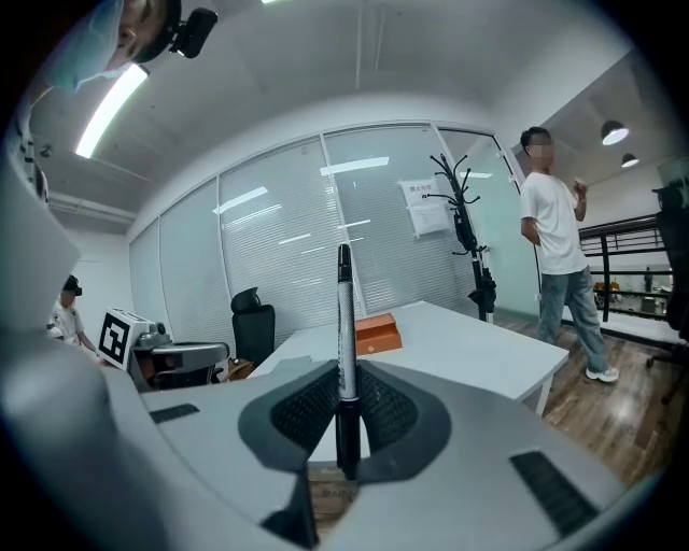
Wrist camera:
I want to know how far the spot at (306, 273) is from the spot at (313, 256). (Unit: feet)
approximately 0.5 feet
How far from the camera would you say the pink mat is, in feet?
I can't answer that: there isn't a pink mat in the photo.
Between the spot at (291, 136) and the spot at (427, 315), which is nearer the lens?
the spot at (427, 315)
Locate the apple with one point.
The camera can't see the apple from here.
Find the black marker pen and give the pixel.
(346, 345)
